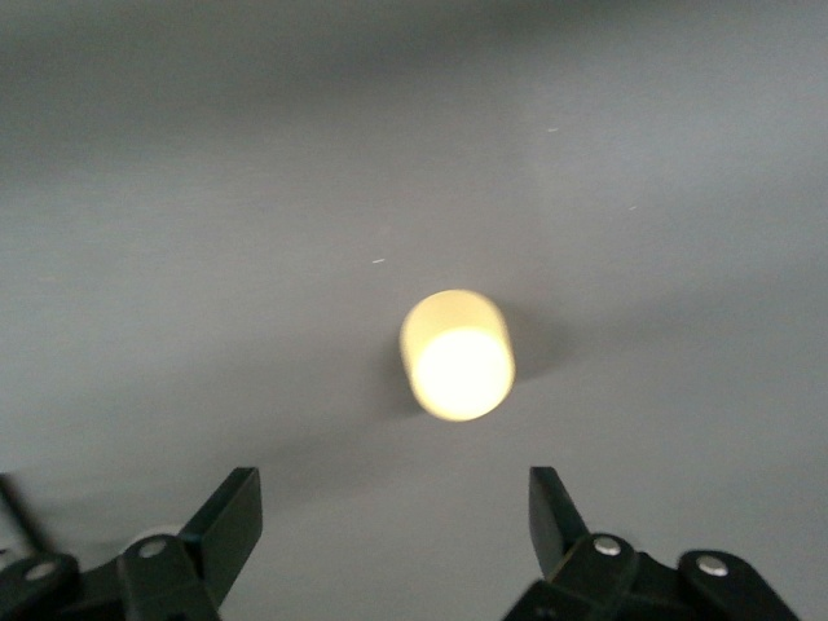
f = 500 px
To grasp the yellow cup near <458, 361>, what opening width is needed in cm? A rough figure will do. about 7 cm
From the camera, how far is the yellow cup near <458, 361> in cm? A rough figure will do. about 29 cm
